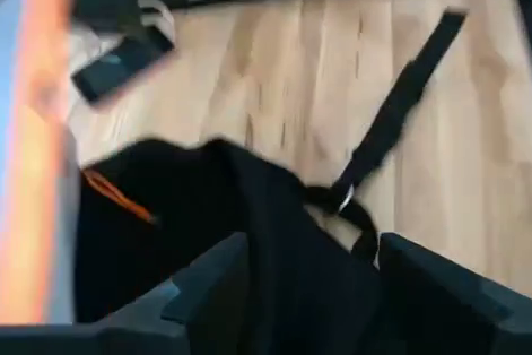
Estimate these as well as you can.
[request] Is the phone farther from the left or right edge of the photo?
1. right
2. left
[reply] 1.
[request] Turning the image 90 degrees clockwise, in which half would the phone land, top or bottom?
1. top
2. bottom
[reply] 1.
